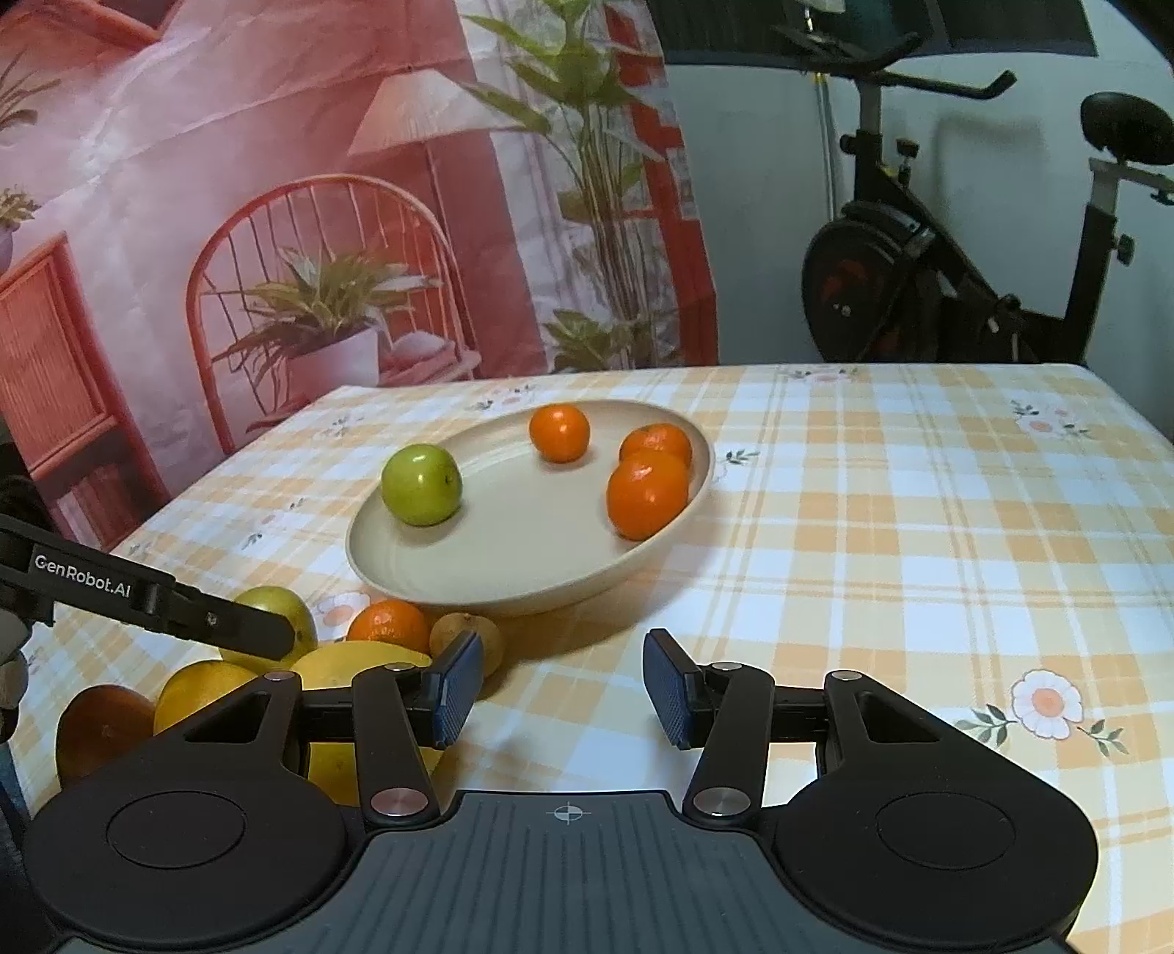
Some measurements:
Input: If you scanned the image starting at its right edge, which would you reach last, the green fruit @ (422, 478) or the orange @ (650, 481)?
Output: the green fruit
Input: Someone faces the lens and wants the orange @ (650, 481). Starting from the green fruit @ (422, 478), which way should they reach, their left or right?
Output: left
